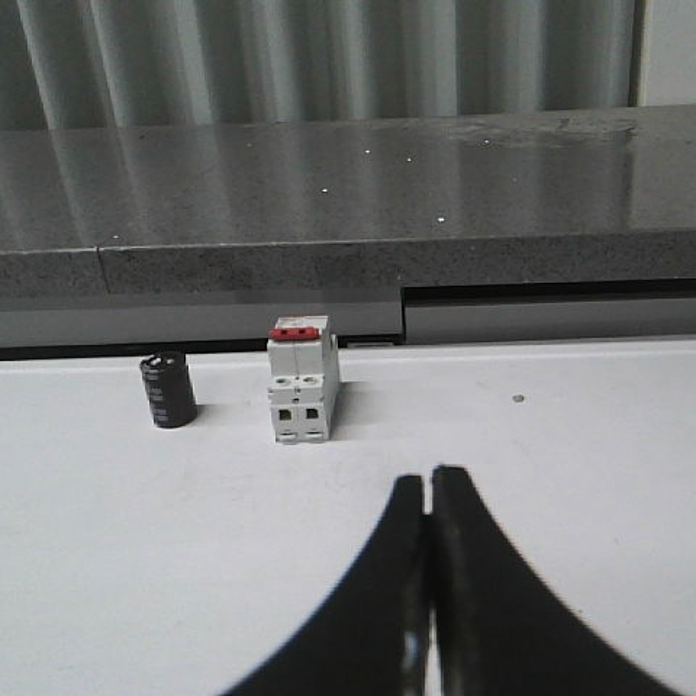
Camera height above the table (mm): 268
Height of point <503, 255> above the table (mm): 84
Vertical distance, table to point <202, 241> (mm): 99
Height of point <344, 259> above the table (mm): 85
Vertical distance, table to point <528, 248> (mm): 89
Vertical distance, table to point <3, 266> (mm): 90
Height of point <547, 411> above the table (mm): 0
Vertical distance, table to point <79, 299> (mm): 55
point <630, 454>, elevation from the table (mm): 0
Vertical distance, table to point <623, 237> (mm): 95
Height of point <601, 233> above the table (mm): 98
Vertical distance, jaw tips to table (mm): 190
